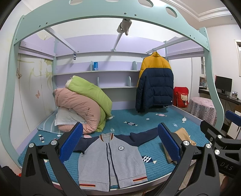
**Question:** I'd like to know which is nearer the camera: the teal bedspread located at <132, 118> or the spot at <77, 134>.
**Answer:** the spot at <77, 134>

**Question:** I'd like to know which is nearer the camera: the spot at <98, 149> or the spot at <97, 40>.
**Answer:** the spot at <98, 149>

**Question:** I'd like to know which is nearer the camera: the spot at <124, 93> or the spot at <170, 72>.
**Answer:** the spot at <170, 72>

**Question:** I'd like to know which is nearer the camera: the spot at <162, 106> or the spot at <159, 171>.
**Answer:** the spot at <159, 171>

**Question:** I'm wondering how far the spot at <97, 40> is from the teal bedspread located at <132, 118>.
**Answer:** 121.9 centimetres

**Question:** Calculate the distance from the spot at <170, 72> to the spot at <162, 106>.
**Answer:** 57.2 centimetres

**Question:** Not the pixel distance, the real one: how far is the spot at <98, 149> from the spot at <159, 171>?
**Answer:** 48.3 centimetres

